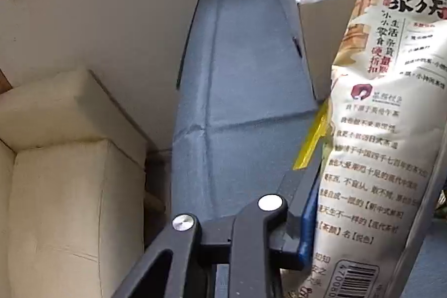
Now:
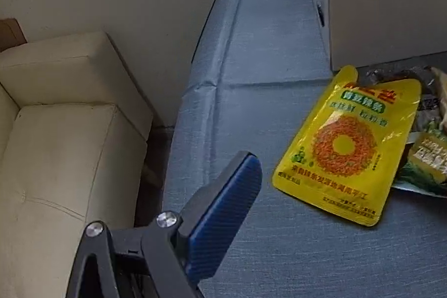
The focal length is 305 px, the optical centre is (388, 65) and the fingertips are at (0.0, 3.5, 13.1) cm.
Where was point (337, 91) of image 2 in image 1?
[323, 125]
